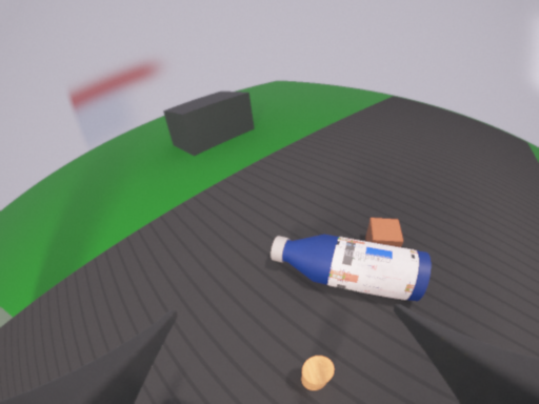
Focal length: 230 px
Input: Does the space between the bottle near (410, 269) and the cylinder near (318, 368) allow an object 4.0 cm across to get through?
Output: yes
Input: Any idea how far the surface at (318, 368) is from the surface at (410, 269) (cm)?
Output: 13.1
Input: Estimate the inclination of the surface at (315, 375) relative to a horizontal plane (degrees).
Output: 0
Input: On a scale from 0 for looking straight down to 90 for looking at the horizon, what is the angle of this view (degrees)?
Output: 52
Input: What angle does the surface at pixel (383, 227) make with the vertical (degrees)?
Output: 90
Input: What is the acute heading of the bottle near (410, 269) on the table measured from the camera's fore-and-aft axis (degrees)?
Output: 63
